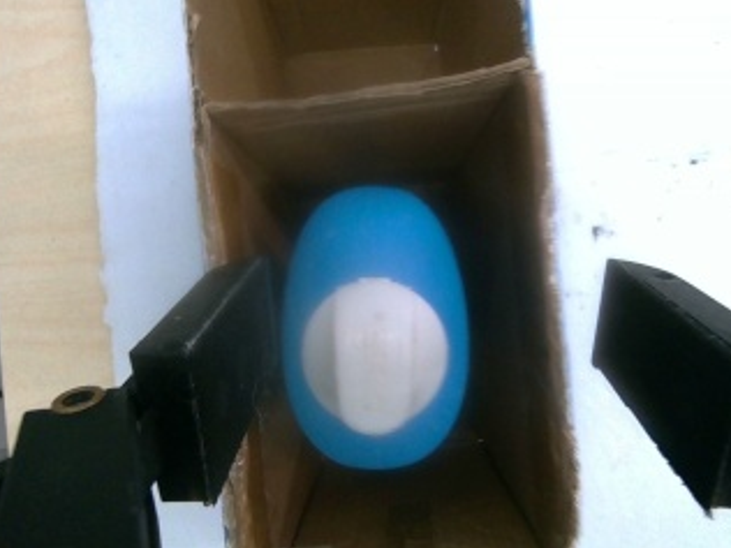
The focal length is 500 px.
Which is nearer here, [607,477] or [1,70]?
[607,477]

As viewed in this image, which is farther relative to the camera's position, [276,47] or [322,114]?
[276,47]

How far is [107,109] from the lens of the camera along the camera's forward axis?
1.070 feet

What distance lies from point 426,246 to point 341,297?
0.031 meters

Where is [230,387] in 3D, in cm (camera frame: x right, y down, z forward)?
(-2.2, 1.9, 8.4)

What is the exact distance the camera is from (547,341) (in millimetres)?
141

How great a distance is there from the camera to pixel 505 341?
7.33 inches

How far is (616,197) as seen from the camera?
0.301m

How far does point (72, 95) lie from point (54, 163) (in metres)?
0.046

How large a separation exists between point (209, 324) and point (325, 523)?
159mm

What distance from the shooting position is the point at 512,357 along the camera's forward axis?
0.178 m

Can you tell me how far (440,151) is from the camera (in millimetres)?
208

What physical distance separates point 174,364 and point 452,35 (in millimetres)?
251

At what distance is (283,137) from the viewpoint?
6.62 inches

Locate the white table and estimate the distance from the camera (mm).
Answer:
[706, 109], 301 mm

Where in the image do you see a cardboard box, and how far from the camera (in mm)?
(521, 227), 157 mm

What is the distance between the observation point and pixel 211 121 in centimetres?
14.7

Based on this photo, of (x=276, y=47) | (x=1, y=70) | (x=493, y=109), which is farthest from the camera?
(x=1, y=70)

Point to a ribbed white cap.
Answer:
(375, 352)

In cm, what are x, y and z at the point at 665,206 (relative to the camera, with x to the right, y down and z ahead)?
(18.4, -4.1, 29.9)
